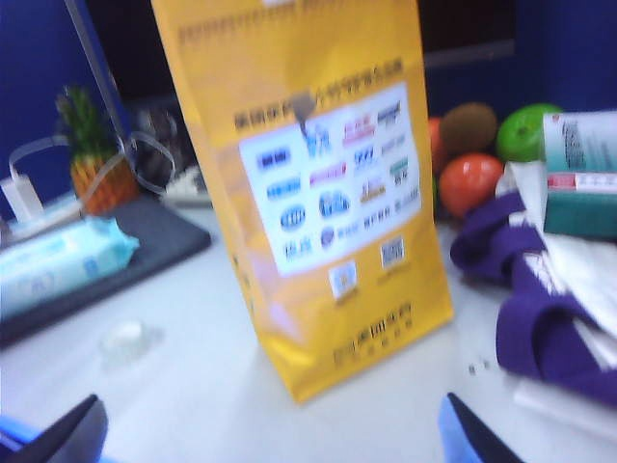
Question: Camera distance of the spot at pixel (x=544, y=429)? (in m)
Answer: 0.267 m

Question: What depth would a depth sensor at the camera report for the spot at pixel (x=576, y=367)? (in m)
Answer: 0.271 m

Question: Please identify which of the spot at pixel (x=162, y=73) and the spot at pixel (x=240, y=252) is nearest the camera.
Answer: the spot at pixel (x=240, y=252)

